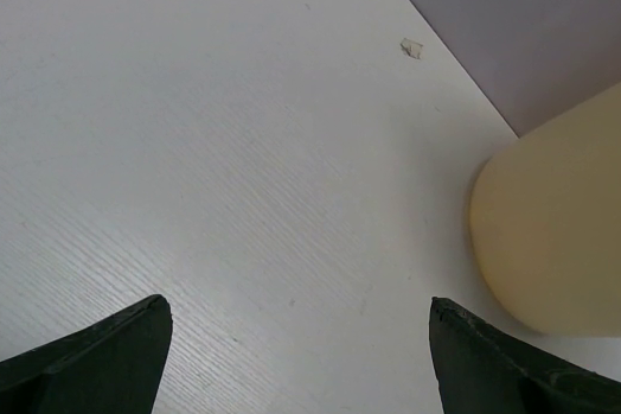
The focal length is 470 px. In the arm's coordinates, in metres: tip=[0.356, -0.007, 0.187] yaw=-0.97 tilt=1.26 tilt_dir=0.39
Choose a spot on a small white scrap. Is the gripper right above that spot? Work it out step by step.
Small white scrap: at (411, 48)
Where the gripper would land: (155, 353)
Error right in the picture ≈ 0.218 m
Error up in the picture ≈ 0.321 m
Picture right, in the arm's axes = (cos(yaw), sin(yaw)) = (cos(-0.97), sin(-0.97)) = (0.565, -0.825)
Picture up, in the arm's axes = (-sin(yaw), cos(yaw)) = (0.825, 0.565)
Move = error right * picture right + error up * picture up = 0.218 * (0.565, -0.825) + 0.321 * (0.825, 0.565) = (0.388, 0.002) m
New position = tip + move = (0.356, -0.007) + (0.388, 0.002) = (0.744, -0.005) m
Distance to move = sqrt(0.388^2 + 0.002^2) = 0.388 m
Lined up (within 0.02 m)? 0.388 >= 0.02, so no
